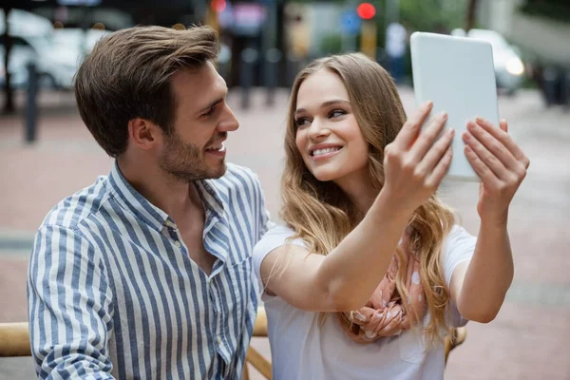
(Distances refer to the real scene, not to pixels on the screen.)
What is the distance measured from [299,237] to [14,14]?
2564 cm

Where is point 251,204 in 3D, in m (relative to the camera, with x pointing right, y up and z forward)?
(-0.11, -0.05, 2.72)

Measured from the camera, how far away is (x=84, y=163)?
35.0 feet

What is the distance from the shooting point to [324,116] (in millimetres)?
2336

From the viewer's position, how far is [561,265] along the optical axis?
262 inches

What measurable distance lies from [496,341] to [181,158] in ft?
11.3

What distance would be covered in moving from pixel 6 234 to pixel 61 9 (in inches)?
985

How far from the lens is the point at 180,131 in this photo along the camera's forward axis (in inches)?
91.7

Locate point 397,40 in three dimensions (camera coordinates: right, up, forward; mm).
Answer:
(4942, 6568, 36500)

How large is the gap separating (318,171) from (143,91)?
524 millimetres

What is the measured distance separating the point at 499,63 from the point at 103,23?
14.3 m

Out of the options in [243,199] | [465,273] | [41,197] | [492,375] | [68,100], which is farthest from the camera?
[68,100]

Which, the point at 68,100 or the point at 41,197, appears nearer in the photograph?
the point at 41,197

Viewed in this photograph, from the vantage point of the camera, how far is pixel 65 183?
9047 millimetres

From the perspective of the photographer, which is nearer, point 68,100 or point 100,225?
point 100,225

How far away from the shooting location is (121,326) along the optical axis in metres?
2.14

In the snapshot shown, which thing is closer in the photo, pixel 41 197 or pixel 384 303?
pixel 384 303

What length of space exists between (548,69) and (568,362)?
21.0 meters

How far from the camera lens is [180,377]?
2252 millimetres

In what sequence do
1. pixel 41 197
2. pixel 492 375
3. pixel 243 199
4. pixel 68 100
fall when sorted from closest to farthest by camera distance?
pixel 243 199, pixel 492 375, pixel 41 197, pixel 68 100

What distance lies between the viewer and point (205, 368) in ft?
7.49

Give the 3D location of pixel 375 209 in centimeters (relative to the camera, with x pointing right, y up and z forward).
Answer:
(19, -4, 174)

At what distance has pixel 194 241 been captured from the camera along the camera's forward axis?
239cm
